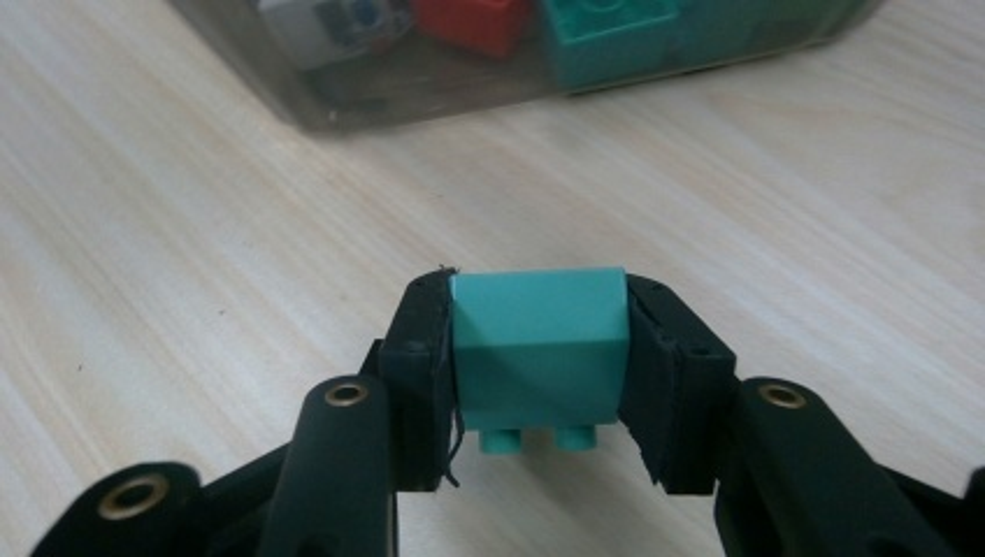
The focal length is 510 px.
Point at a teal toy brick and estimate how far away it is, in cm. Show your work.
Location: (542, 319)
Endpoints: (538, 271), (544, 424)
Apparent size = √((544 − 538)² + (424 − 271)²) = 153 px
Real size ≈ 2.8 cm
Depth = focal length × real size / apparent size = 510 × 2.8 / 153 = 9.3 cm
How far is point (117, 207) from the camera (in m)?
0.159
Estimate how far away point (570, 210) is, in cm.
14.5
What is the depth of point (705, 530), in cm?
11.3
